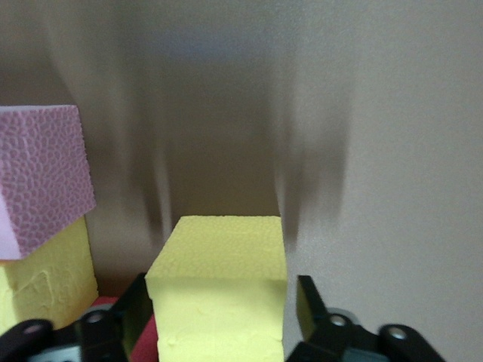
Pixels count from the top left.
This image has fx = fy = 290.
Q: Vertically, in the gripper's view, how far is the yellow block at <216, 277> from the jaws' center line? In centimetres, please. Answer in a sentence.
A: The up/down offset of the yellow block at <216, 277> from the tool axis, in the gripper's own frame, is 3.1 cm up.
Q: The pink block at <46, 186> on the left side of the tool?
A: yes
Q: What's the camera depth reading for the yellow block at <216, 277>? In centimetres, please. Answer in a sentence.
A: The range from the camera to the yellow block at <216, 277> is 11.1 cm.
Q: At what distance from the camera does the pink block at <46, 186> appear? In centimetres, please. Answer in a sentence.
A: The pink block at <46, 186> is at a depth of 13.5 cm.
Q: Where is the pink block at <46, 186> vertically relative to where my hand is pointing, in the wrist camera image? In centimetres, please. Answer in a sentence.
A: From the hand camera's perspective, the pink block at <46, 186> is offset from the gripper centerline by 6.3 cm up.
